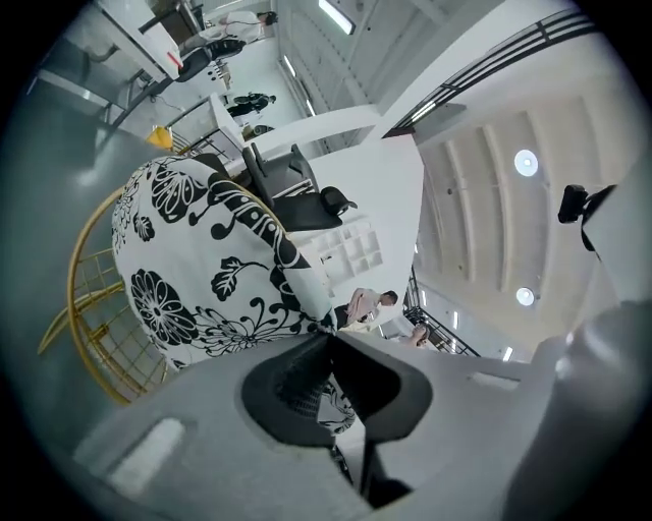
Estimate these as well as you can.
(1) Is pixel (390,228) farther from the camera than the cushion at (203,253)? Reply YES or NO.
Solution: YES.
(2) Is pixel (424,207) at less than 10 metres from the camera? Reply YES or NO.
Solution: YES.
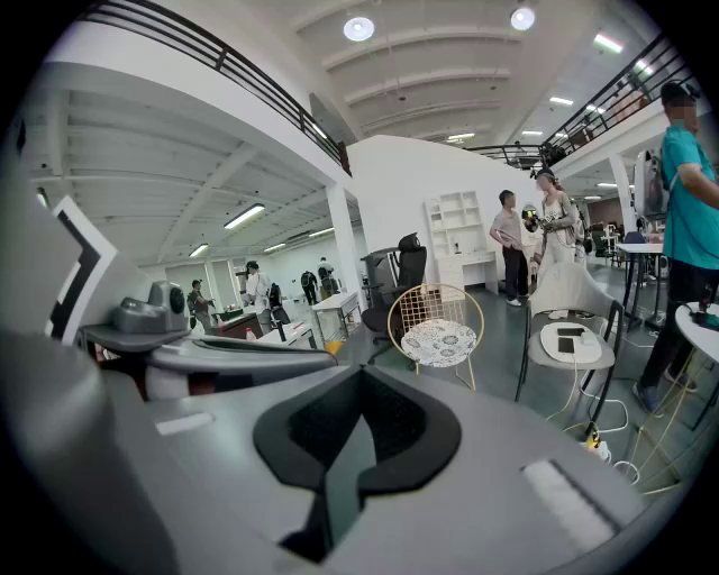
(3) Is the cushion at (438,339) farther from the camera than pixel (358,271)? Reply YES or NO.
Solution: NO.
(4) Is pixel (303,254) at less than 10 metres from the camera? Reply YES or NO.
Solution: YES.
